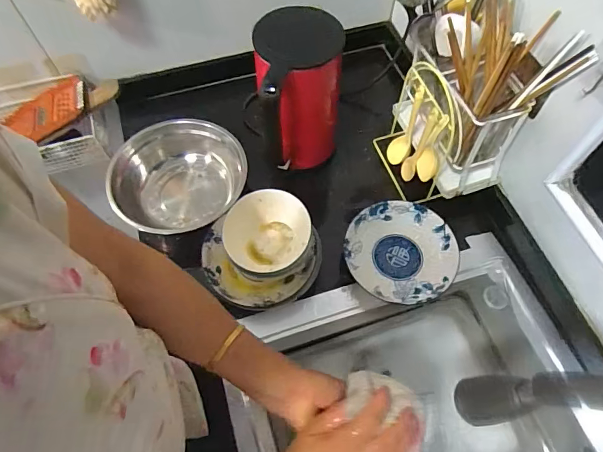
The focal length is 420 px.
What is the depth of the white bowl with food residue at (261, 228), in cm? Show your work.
Edge pixels: (221, 233), (312, 233)
True size ≈ 13.8 cm
Size in the image = 312 − 221 = 91 px
Distance from the camera = focal length × true size / size in the image = 420 × 13.8 / 91 = 63.7 cm
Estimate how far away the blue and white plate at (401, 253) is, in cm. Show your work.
Edge pixels: (343, 253), (459, 253)
True size ≈ 18.9 cm
Size in the image = 459 − 343 = 116 px
Distance from the camera = focal length × true size / size in the image = 420 × 18.9 / 116 = 68.4 cm
